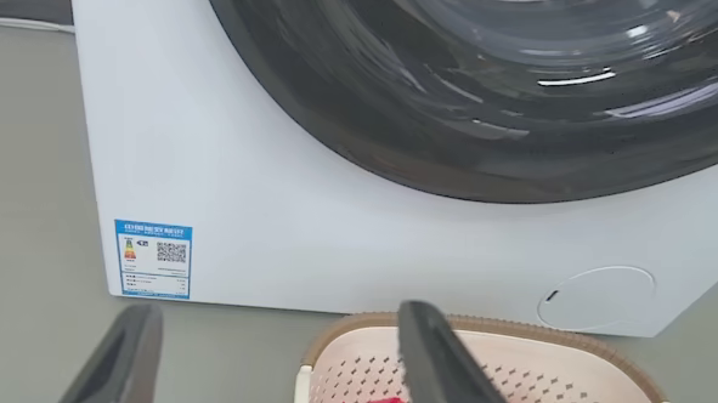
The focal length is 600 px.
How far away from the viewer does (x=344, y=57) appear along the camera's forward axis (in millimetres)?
380

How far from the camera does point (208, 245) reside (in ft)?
1.724

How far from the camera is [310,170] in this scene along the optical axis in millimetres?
467

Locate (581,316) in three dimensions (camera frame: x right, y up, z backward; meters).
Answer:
(0.235, -0.123, -0.653)

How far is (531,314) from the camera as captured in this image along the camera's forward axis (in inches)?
25.32

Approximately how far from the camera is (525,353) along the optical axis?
51.6cm

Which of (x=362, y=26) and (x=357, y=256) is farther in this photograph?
(x=357, y=256)

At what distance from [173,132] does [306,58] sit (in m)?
0.125

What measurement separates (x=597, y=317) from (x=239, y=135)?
17.43 inches

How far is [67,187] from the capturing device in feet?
2.261

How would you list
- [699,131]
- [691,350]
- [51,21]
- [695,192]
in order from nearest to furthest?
[699,131] < [695,192] < [691,350] < [51,21]

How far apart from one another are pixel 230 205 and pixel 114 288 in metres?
0.176

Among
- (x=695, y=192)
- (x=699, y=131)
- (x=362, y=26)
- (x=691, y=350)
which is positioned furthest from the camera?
(x=691, y=350)

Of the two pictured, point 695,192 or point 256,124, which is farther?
point 695,192

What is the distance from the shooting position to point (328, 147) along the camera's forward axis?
0.418 metres

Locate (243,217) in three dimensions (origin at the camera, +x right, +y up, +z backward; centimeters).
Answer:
(-10.0, -1.4, -50.2)

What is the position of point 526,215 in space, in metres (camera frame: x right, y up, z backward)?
(0.142, -0.012, -0.525)

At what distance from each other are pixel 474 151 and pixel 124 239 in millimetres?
311

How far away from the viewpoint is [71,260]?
2.026 ft

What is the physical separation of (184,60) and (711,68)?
0.351 m

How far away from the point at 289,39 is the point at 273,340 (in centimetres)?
34.3

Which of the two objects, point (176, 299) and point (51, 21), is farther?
point (51, 21)

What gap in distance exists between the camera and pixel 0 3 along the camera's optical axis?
931mm
